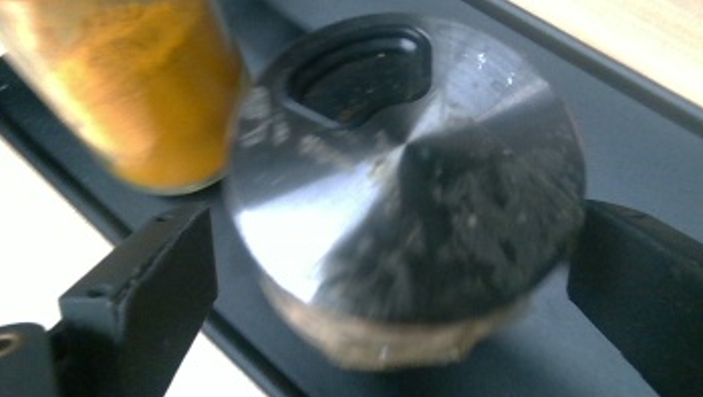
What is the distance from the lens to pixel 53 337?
0.061 m

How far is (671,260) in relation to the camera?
71 mm

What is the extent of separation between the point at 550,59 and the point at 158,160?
18.8 cm

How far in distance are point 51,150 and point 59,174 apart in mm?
14

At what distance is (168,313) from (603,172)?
0.621ft

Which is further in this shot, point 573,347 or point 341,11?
point 341,11

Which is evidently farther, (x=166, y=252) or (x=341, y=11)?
(x=341, y=11)

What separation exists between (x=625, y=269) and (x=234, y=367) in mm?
141

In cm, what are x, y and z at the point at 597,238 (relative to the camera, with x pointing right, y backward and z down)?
(4.9, -8.8, 0.8)

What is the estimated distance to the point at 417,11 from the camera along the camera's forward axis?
9.05 inches

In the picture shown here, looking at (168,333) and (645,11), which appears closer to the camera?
(168,333)

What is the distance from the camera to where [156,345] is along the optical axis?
0.071 m

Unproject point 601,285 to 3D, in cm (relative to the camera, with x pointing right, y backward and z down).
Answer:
(5.0, -8.8, 1.7)

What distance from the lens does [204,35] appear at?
0.131 m

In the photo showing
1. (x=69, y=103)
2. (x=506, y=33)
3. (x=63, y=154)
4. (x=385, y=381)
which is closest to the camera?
(x=69, y=103)

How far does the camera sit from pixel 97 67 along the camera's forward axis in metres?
0.115

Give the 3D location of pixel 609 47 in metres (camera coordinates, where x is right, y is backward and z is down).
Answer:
(0.133, -0.223, -0.078)

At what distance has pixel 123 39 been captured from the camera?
4.42 inches

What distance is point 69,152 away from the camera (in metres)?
0.195

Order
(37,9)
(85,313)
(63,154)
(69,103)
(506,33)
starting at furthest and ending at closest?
1. (506,33)
2. (63,154)
3. (69,103)
4. (37,9)
5. (85,313)

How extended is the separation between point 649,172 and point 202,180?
0.633ft

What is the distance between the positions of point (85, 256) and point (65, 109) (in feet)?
0.254

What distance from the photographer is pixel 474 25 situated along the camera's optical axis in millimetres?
226
